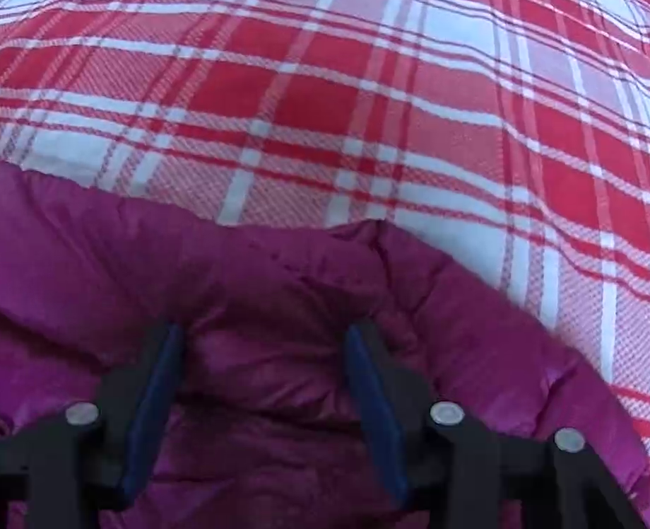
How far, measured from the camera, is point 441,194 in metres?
0.167

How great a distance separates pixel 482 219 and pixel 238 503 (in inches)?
5.24

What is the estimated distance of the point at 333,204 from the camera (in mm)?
161

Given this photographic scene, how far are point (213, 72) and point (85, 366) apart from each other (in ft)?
0.474

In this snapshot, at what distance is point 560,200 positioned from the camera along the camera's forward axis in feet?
0.570

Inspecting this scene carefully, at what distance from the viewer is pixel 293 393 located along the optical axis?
11.5 centimetres

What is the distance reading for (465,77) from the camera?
202 millimetres

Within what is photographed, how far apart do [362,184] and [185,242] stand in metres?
0.075

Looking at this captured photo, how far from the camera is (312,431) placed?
0.382 feet

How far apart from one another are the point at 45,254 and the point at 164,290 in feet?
0.143

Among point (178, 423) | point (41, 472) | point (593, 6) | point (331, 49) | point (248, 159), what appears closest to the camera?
point (41, 472)

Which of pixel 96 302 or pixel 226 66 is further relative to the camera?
pixel 226 66

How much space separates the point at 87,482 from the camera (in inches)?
2.35

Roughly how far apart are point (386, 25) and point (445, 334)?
0.583 ft

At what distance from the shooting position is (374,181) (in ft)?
0.548

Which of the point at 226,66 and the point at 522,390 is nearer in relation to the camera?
the point at 522,390

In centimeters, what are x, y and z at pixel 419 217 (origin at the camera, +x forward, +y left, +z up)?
(16.2, -3.6, 1.7)

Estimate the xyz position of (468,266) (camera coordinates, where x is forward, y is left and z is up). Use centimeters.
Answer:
(15.5, -5.4, -0.1)

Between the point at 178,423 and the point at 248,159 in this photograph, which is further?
the point at 248,159

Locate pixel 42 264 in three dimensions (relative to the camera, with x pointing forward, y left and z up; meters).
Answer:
(0.117, 0.090, -0.002)

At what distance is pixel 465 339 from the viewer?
12.5 centimetres

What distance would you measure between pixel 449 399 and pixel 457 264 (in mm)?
45

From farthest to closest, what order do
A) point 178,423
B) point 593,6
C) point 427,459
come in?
1. point 593,6
2. point 178,423
3. point 427,459
